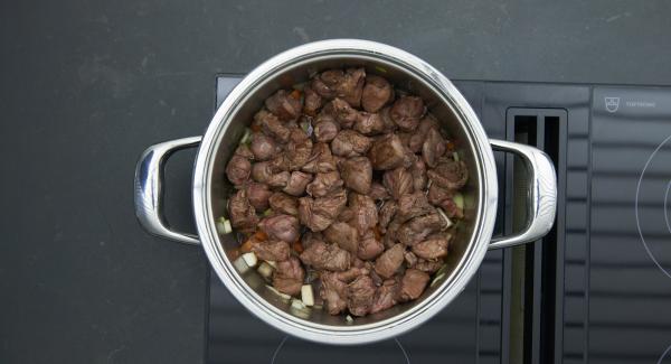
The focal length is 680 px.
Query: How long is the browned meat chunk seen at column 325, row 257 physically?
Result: 4.4 cm
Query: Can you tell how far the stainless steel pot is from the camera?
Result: 60.4 cm
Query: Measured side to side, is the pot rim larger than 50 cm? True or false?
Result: False
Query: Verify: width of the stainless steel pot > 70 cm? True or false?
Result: False
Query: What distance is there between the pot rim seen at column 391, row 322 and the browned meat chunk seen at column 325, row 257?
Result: 8.7 cm
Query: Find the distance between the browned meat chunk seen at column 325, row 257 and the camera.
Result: 62.3 cm
